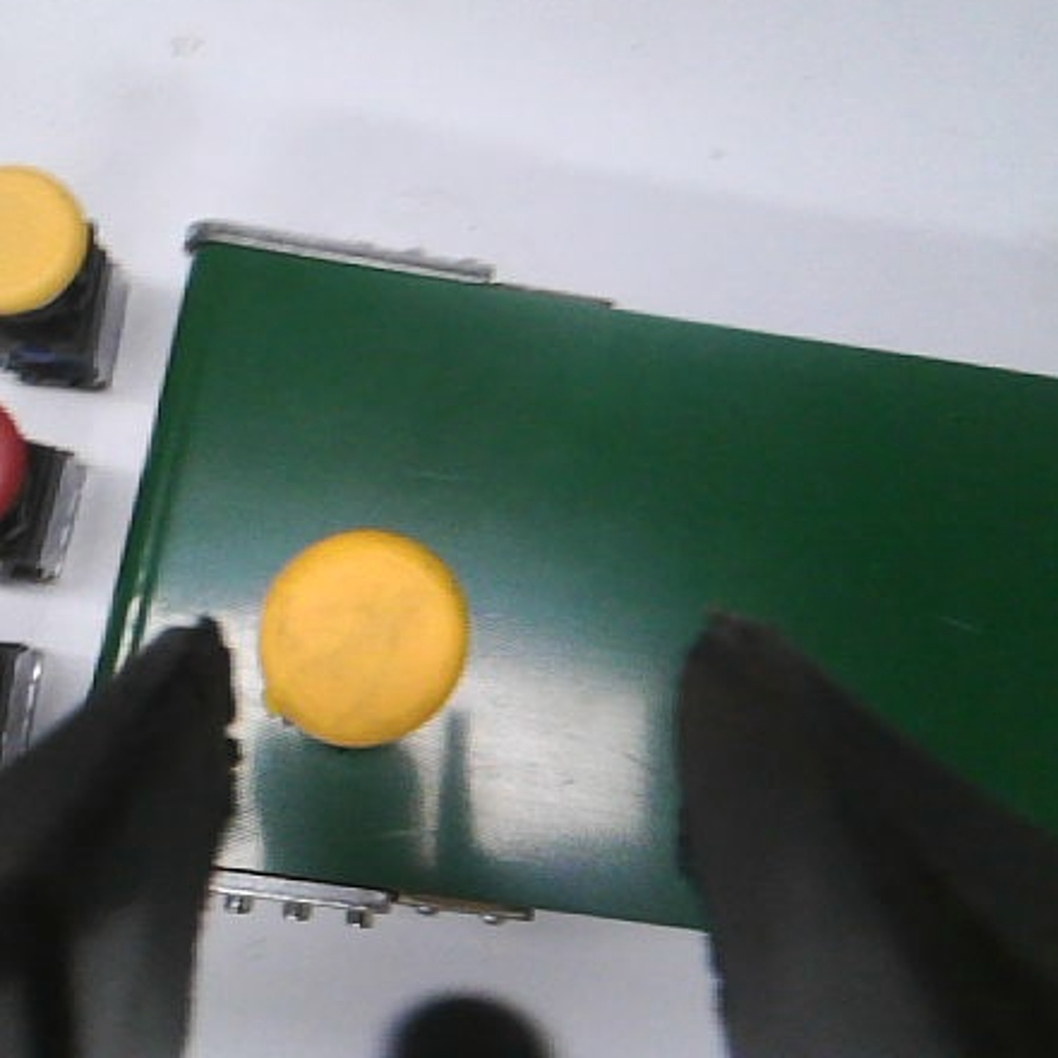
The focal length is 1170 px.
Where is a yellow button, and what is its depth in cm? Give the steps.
Pixel: (365, 620)
Opposite edges: (262, 639), (466, 639)
Apparent size = 466 − 262 = 204 px
True size ≈ 3.7 cm
Distance from the camera = focal length × true size ÷ apparent size = 1170 × 3.7 ÷ 204 = 21.2 cm
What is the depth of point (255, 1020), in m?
0.325
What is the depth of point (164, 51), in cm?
39.2
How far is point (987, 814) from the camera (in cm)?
8.1
